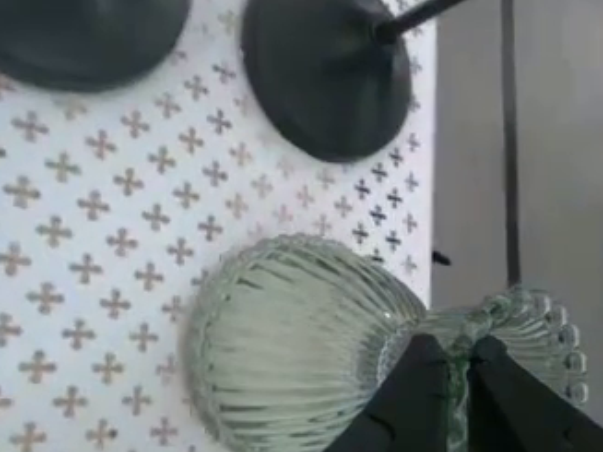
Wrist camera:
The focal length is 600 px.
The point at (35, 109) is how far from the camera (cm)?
~15.3 centimetres
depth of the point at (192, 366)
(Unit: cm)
~16.2 centimetres
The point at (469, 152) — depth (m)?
~1.882 metres
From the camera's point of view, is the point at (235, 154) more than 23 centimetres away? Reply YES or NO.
NO
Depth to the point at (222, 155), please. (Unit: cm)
~17.9 centimetres
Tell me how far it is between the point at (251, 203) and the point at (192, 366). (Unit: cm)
~5.0 centimetres
